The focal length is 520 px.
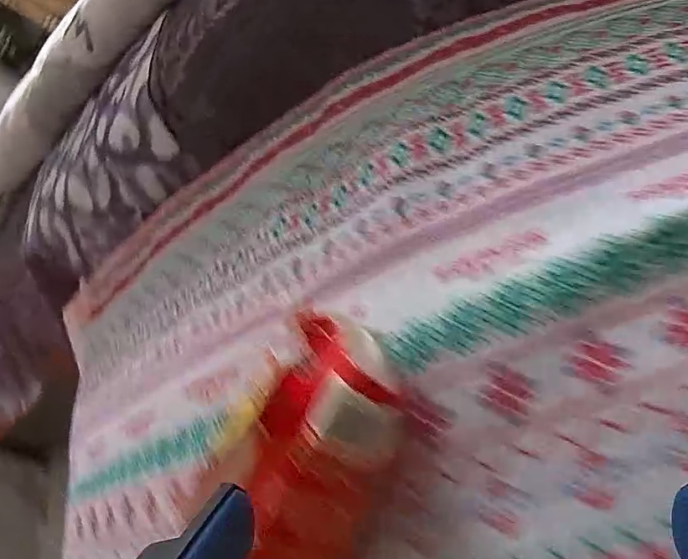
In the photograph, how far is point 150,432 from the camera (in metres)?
0.27

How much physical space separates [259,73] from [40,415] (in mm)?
818

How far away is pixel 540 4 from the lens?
233 mm

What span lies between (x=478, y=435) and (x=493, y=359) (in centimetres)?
2.4

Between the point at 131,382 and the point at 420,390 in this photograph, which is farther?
the point at 131,382

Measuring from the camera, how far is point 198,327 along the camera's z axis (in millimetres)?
271

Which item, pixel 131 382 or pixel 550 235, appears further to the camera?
pixel 131 382

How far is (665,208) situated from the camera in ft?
0.44

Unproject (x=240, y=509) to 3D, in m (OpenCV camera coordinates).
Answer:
(-0.025, 0.049, 0.104)

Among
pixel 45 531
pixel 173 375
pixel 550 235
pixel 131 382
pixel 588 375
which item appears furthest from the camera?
pixel 45 531

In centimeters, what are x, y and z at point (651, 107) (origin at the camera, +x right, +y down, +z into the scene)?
(10.8, -6.8, 15.9)

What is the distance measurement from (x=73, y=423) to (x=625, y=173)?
41.5 centimetres

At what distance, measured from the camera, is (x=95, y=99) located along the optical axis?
43.8 centimetres

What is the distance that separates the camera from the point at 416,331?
0.17 meters

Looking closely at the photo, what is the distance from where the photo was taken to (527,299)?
0.15 metres

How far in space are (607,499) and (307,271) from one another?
6.05 inches

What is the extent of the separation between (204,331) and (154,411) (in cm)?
5.6

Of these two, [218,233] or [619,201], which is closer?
[619,201]

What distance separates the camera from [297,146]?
0.956ft

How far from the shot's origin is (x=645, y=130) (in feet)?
0.51

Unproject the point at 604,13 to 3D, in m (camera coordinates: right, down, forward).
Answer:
(0.114, -0.133, 0.202)

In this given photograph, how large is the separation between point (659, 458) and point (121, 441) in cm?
28.8

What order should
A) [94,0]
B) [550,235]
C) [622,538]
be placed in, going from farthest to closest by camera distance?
[94,0], [550,235], [622,538]
